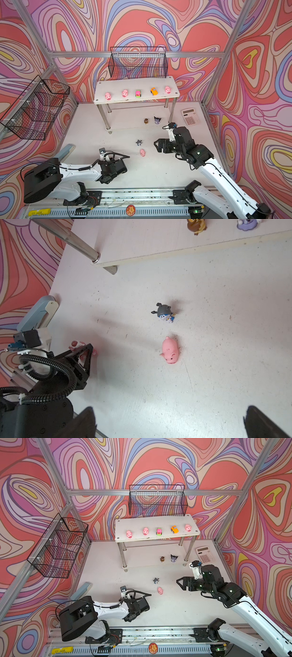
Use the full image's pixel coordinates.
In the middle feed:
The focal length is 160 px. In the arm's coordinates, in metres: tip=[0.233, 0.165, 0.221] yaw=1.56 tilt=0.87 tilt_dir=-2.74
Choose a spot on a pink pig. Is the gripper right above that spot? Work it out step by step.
Pink pig: at (170, 351)
Going straight down, the gripper lands at: (222, 393)
Error right in the image ≈ -0.089 m
Error up in the image ≈ 0.070 m
Image right, in the arm's axes = (cos(yaw), sin(yaw)) = (cos(1.56), sin(1.56)) = (0.011, 1.000)
Image up, in the arm's axes = (-sin(yaw), cos(yaw)) = (-1.000, 0.011)
Move = error right · image right + error up · image up = -0.089 · (0.011, 1.000) + 0.070 · (-1.000, 0.011) = (-0.071, -0.088) m
New position = tip + move = (0.233, 0.165) + (-0.071, -0.088) = (0.162, 0.077) m
Distance to move = √((-0.071)² + (-0.088)²) = 0.113 m
Lined up (within 0.02 m)? 0.113 ≥ 0.02, so no
